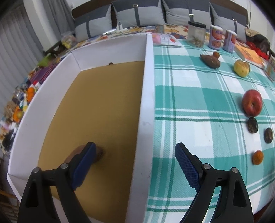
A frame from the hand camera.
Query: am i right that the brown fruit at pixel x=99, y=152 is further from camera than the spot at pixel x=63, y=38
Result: no
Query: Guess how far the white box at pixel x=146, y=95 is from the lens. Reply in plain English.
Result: Maybe 13.3 cm.
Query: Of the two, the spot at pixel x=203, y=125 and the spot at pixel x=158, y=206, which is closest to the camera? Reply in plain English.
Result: The spot at pixel x=158, y=206, by the look of it.
